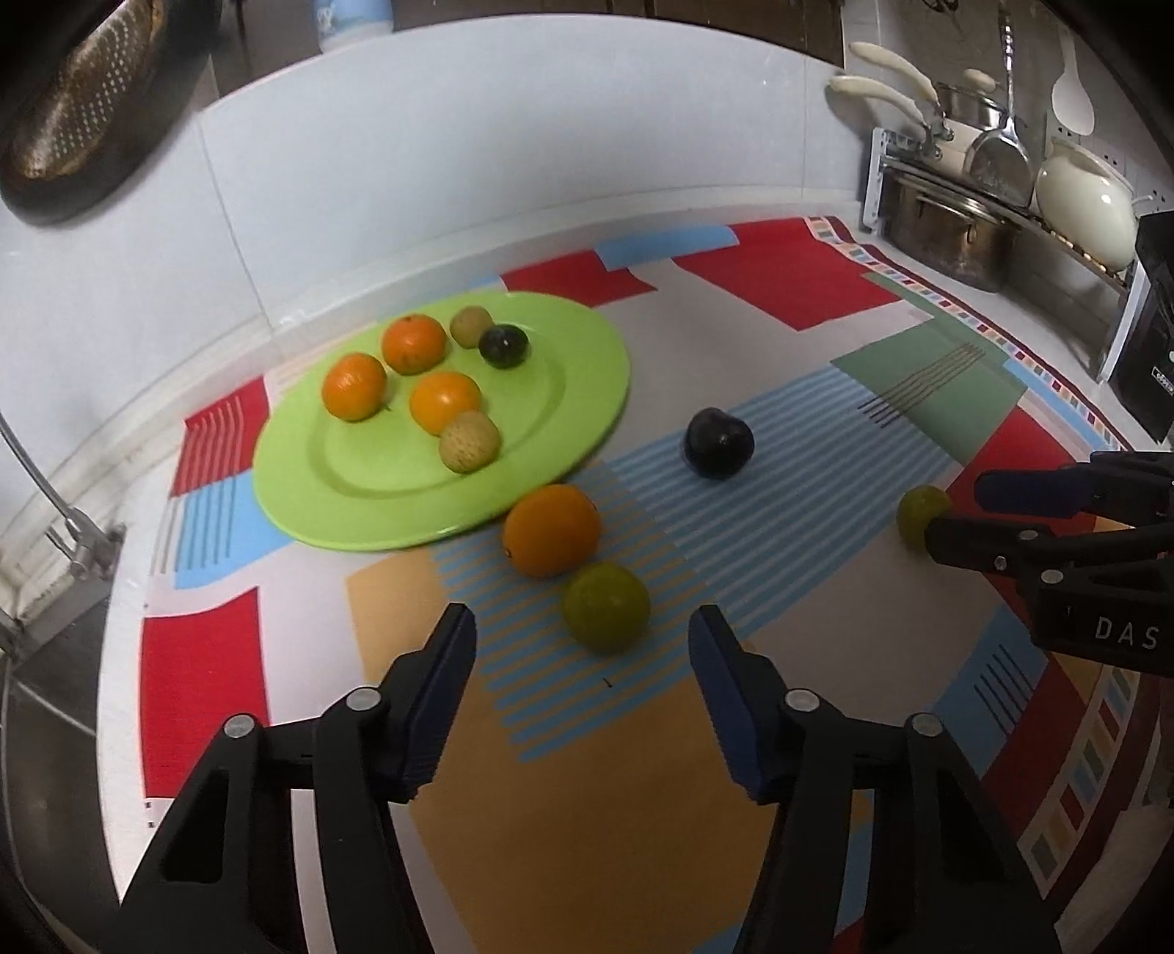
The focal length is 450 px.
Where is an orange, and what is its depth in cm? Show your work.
Position in the image: (552, 529)
Opposite edges: (504, 547), (599, 515)
Size in the image = √((599 − 504)² + (547 − 515)²) = 100 px
True size ≈ 3.4 cm
Depth = focal length × true size / size in the image = 450 × 3.4 / 100 = 15.3 cm
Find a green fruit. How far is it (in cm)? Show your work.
Position in the image: (606, 606)
Opposite edges: (576, 573), (636, 643)
Size in the image = √((636 − 576)² + (643 − 573)²) = 92 px
True size ≈ 2.9 cm
Depth = focal length × true size / size in the image = 450 × 2.9 / 92 = 14.2 cm
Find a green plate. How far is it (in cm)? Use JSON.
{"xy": [573, 382], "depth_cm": 22.4}
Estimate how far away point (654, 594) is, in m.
0.156
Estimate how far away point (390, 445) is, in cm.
21.7
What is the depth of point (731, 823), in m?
0.101
